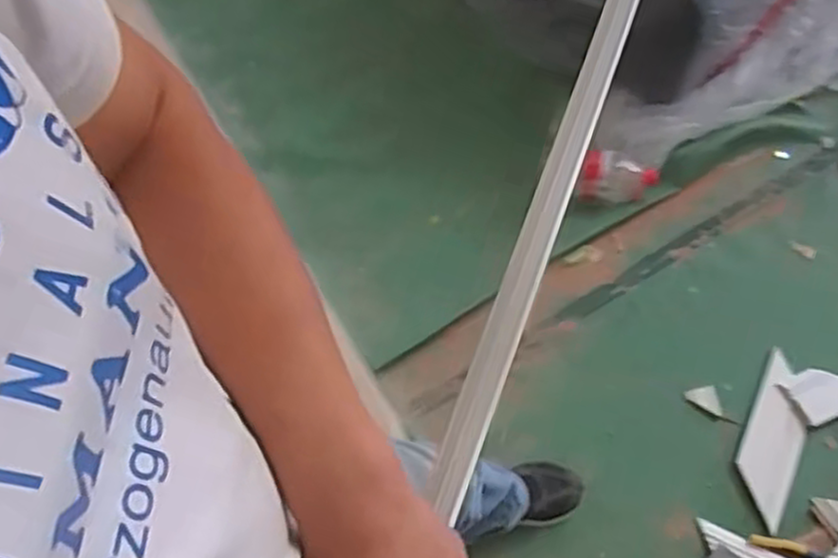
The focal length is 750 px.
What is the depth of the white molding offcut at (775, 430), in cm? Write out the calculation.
Edge pixels: (776, 348), (770, 535)
True span ≈ 34.7 cm
Span in the image = √((776 - 770)² + (535 - 348)²) = 187 px
Depth = focal length × true span / span in the image = 750 × 34.7 / 187 = 139.2 cm
